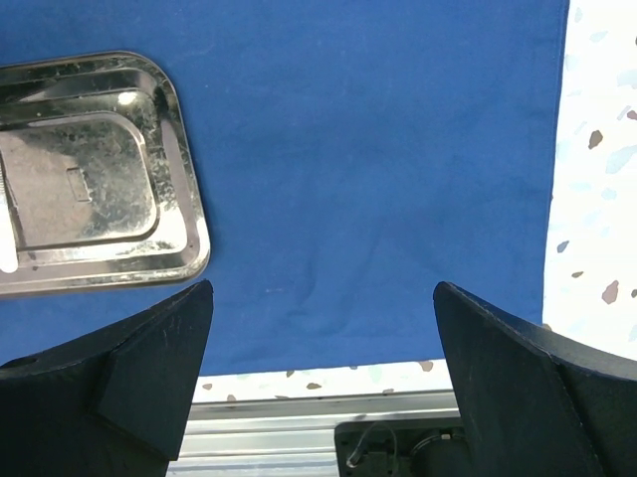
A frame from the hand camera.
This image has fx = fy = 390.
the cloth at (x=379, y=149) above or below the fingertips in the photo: above
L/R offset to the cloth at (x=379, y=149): 4 cm to the right
